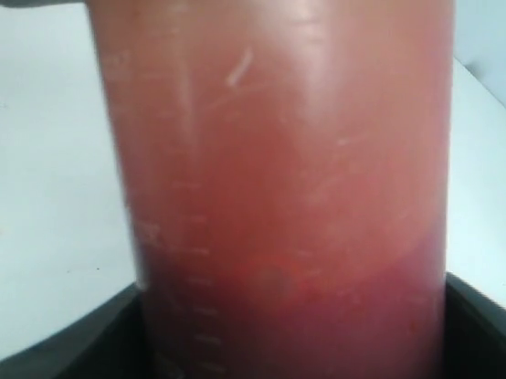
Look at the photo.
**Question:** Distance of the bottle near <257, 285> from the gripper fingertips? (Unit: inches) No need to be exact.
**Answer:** 2 in.

